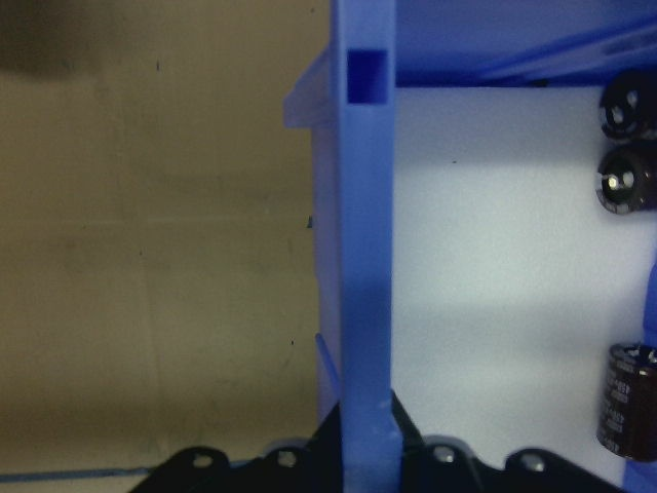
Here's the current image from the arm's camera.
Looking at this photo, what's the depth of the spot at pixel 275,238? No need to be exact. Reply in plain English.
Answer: Measured from the camera, the spot at pixel 275,238 is 37 cm away.
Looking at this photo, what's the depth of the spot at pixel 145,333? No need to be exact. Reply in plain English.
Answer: Measured from the camera, the spot at pixel 145,333 is 39 cm away.
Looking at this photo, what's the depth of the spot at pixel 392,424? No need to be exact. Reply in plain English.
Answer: Measured from the camera, the spot at pixel 392,424 is 11 cm away.
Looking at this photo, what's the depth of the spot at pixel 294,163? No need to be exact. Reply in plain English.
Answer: Measured from the camera, the spot at pixel 294,163 is 35 cm away.
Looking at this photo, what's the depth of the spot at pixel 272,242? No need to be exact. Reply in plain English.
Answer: Measured from the camera, the spot at pixel 272,242 is 37 cm away.
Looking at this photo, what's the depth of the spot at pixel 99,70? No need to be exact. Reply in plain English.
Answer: Measured from the camera, the spot at pixel 99,70 is 32 cm away.
